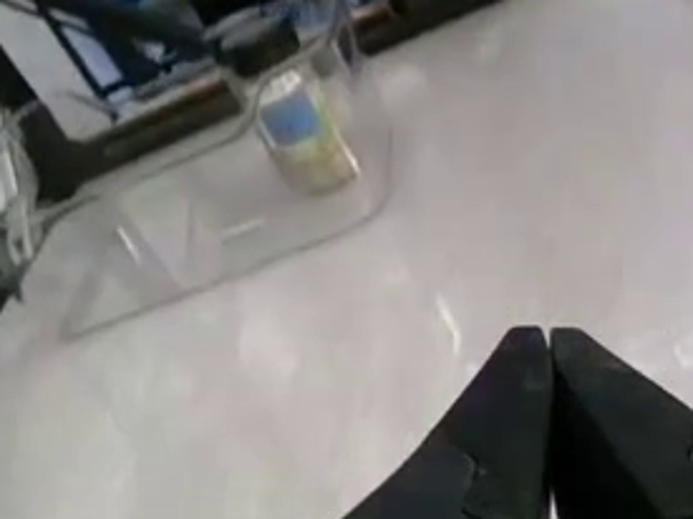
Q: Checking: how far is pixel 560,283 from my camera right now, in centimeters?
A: Approx. 35.4cm.
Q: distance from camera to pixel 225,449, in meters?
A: Approx. 0.376m.
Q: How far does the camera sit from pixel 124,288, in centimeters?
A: Approx. 56.4cm.
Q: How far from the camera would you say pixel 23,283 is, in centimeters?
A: Approx. 65.9cm.
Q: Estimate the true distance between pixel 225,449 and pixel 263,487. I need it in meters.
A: Approx. 0.038m.
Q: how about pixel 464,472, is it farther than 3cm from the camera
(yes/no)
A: Yes.
